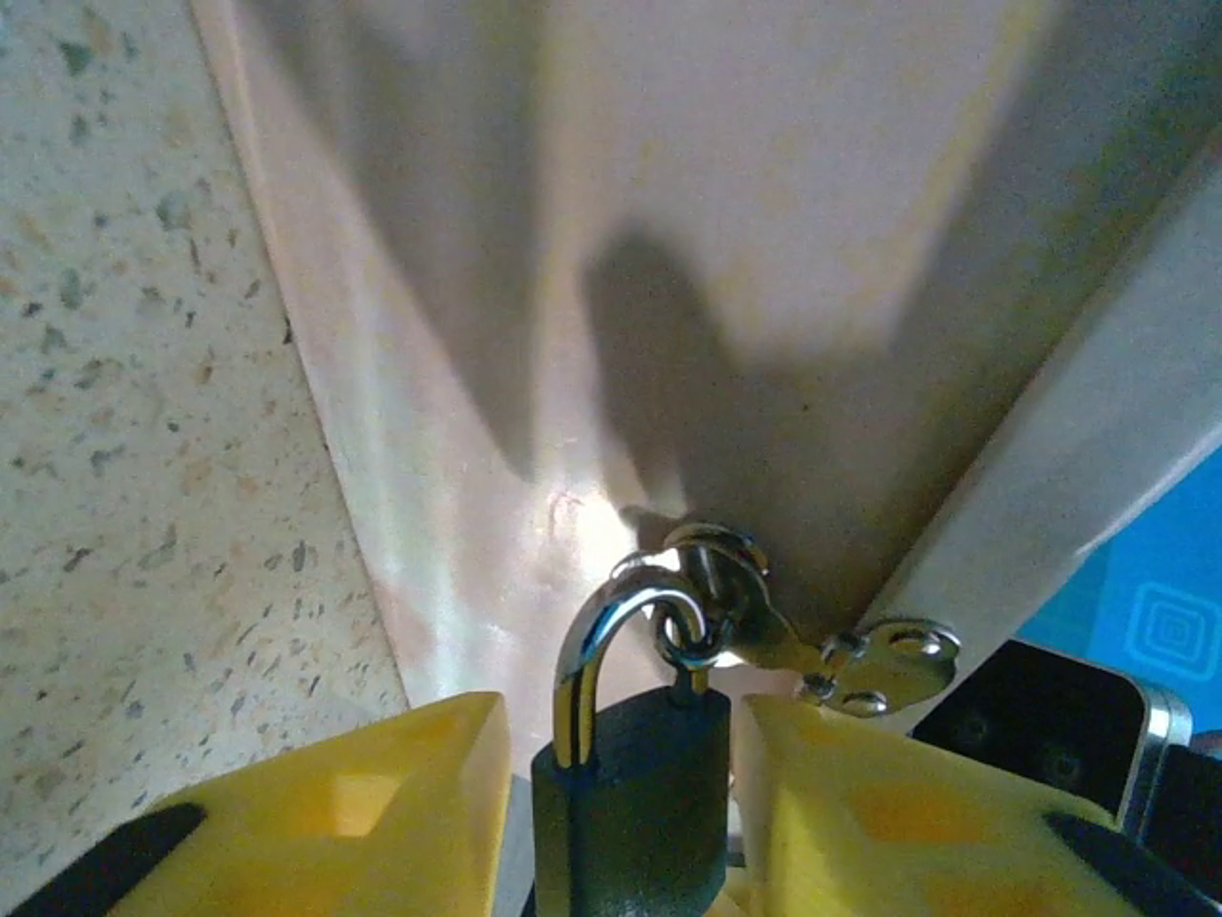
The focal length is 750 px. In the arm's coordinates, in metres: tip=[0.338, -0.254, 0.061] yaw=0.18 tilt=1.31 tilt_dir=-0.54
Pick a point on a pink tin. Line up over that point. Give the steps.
Pink tin: at (573, 230)
Where the gripper would land: (270, 595)
Gap right in the image: about 0.035 m
Gap up in the image: about 0.047 m
Image right, in the arm's axes = (cos(yaw), sin(yaw)) = (cos(0.18), sin(0.18)) = (0.984, 0.179)
Image up, in the arm's axes = (-sin(yaw), cos(yaw)) = (-0.179, 0.984)
Move = gap right * image right + gap up * image up = 0.035 * (0.984, 0.179) + 0.047 * (-0.179, 0.984) = (0.026, 0.053) m
Goal = tip + move = (0.338, -0.254) + (0.026, 0.053) = (0.364, -0.201) m
Distance to move = sqrt(0.026^2 + 0.053^2) = 0.059 m
Lined up already (within 0.02 m)? 0.059 >= 0.02, so no
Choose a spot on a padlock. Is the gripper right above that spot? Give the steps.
Padlock: at (631, 793)
Where the gripper would land: (270, 595)
Gap right in the image: about -0.006 m, ignoring height (the point only appears right of the landing spot because of the viewpoint)
Gap up in the image: about 0.015 m, ignoring height (the point only appears below the landing spot because of the viewpoint)
Image right, in the arm's axes = (cos(yaw), sin(yaw)) = (cos(0.18), sin(0.18)) = (0.984, 0.179)
Image up, in the arm's axes = (-sin(yaw), cos(yaw)) = (-0.179, 0.984)
Move = gap right * image right + gap up * image up = -0.006 * (0.984, 0.179) + 0.015 * (-0.179, 0.984) = (-0.009, 0.014) m
Goal = tip + move = (0.338, -0.254) + (-0.009, 0.014) = (0.329, -0.240) m
Distance to move = sqrt((-0.009)^2 + 0.014^2) = 0.017 m
Lined up (within 0.02 m)? 0.017 < 0.02, so yes
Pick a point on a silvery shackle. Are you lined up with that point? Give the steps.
Silvery shackle: at (589, 640)
Where the gripper would land: (270, 595)
Gap right in the image: about 0.006 m
Gap up in the image: about 0.020 m, ignoring height (the point only appears below the landing spot because of the viewpoint)
Image right, in the arm's axes = (cos(yaw), sin(yaw)) = (cos(0.18), sin(0.18)) = (0.984, 0.179)
Image up, in the arm's axes = (-sin(yaw), cos(yaw)) = (-0.179, 0.984)
Move = gap right * image right + gap up * image up = 0.006 * (0.984, 0.179) + 0.020 * (-0.179, 0.984) = (0.002, 0.021) m
Goal = tip + move = (0.338, -0.254) + (0.002, 0.021) = (0.340, -0.233) m
Distance to move = sqrt(0.002^2 + 0.021^2) = 0.021 m
Lined up (within 0.02 m)? 0.021 >= 0.02, so no
